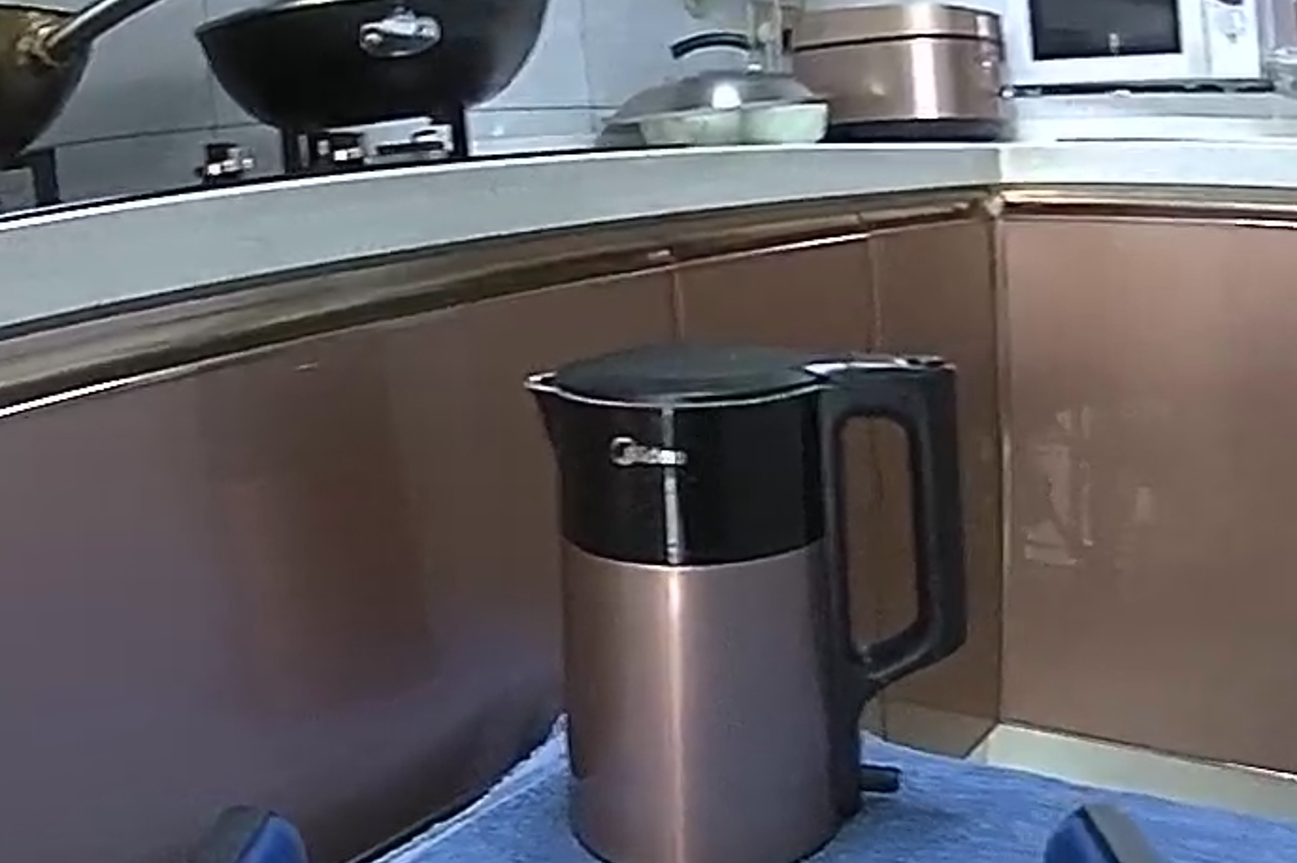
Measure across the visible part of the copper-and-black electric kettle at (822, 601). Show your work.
Physical size ≈ 19.2 cm
Edges: (563, 625), (965, 588)
Size in the image = √((965 − 563)² + (625 − 588)²) = 404 px
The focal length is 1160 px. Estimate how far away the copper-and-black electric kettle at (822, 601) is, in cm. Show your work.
Distance = focal length × physical size / size in the image = 1160 × 19.2 / 404 = 55.1 cm
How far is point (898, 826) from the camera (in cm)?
56.8
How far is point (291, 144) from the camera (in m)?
0.872
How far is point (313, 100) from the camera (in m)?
0.872
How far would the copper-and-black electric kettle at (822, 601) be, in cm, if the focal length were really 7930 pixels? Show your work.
Distance = focal length × physical size / size in the image = 7930 × 19.2 / 404 = 376.9 cm
